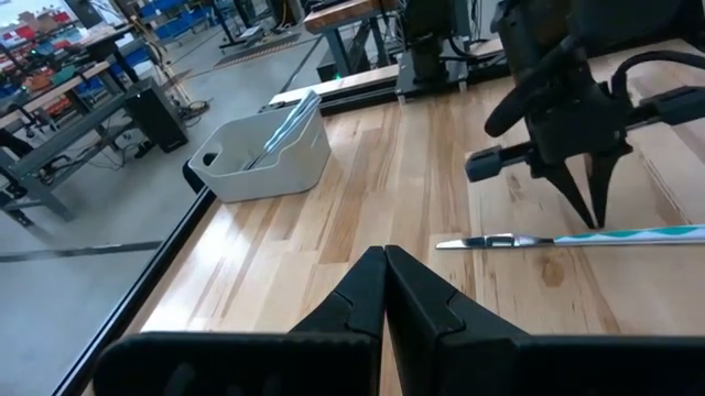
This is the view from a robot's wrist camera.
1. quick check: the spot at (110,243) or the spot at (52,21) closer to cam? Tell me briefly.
Pretty sure it's the spot at (110,243).
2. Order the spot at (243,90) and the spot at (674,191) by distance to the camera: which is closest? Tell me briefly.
The closer one is the spot at (674,191).
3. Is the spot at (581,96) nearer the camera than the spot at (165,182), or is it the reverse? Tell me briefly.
The spot at (581,96) is in front.
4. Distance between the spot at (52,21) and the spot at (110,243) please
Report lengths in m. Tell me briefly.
Roughly 2.8 m in a straight line.
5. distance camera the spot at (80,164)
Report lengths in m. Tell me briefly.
3.4 m from the camera.
